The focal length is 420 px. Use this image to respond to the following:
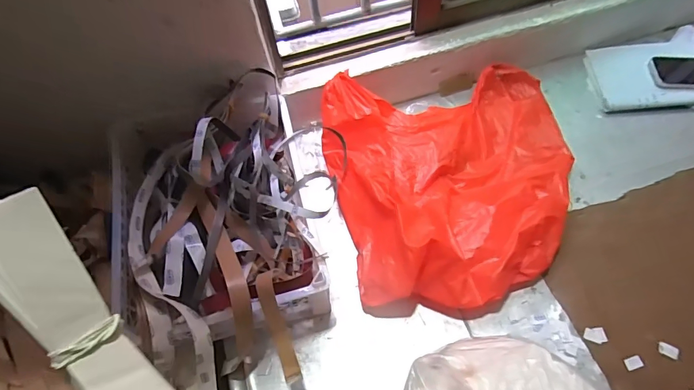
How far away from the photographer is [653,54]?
0.898m

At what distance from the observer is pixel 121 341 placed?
0.179m

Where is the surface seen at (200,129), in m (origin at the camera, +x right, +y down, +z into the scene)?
(-0.213, -0.095, 0.615)

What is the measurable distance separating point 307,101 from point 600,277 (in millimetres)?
622

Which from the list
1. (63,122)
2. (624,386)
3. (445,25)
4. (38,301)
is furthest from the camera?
(445,25)

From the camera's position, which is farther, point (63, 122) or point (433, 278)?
point (63, 122)

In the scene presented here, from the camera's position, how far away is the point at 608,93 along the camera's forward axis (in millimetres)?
866

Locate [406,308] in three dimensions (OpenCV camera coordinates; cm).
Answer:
(9.5, 18.2, 67.5)

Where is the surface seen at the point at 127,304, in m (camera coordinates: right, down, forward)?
(-0.299, 0.149, 0.575)

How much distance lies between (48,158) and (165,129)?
198mm

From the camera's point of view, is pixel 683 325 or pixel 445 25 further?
pixel 445 25

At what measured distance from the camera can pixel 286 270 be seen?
0.696 m

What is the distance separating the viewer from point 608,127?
84.0 cm

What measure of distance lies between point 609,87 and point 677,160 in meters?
0.196

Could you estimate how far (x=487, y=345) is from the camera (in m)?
0.526

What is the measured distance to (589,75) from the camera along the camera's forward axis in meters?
0.906

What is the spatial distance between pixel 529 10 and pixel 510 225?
1.503ft

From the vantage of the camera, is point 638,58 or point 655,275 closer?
point 655,275

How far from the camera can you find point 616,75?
2.911 feet

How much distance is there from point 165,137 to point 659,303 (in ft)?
2.859

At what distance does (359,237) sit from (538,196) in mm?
305

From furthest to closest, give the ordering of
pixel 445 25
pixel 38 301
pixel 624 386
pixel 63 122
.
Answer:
1. pixel 445 25
2. pixel 63 122
3. pixel 624 386
4. pixel 38 301

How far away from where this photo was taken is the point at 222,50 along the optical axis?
67.7 centimetres
